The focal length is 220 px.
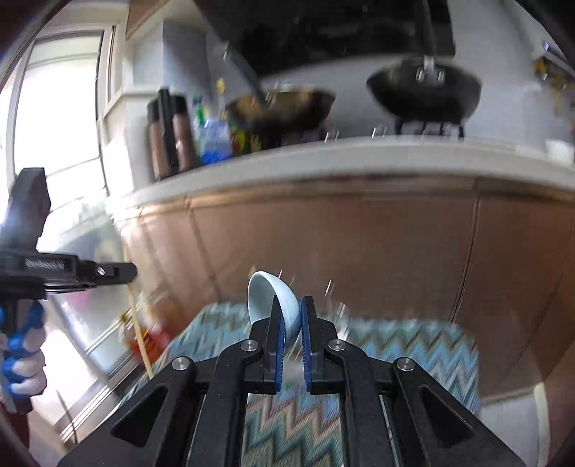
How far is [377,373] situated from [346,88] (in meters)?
0.950

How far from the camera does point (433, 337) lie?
32.3 centimetres

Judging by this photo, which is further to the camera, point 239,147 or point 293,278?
point 239,147

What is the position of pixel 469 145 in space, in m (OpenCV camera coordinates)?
(0.257, -0.145, 0.220)

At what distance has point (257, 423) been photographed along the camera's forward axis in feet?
0.835

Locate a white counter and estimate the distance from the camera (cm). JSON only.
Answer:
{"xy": [359, 154], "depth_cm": 29.6}

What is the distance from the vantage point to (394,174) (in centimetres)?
29.4

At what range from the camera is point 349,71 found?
66.8 centimetres

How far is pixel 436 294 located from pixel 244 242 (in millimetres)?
403

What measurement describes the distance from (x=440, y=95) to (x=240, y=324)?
68.8 centimetres

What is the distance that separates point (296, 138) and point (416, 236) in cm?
48.6

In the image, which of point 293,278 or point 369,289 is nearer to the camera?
point 369,289

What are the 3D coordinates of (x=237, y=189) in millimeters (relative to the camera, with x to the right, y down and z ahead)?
(-106, -106, 407)

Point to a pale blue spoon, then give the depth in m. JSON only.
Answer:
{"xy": [266, 298], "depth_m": 0.134}

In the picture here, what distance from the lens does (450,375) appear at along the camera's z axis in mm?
239

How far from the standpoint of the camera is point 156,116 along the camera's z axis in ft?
1.526

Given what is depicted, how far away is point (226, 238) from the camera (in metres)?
0.474

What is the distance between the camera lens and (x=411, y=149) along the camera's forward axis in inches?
10.33

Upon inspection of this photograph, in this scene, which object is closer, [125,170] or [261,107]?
[261,107]
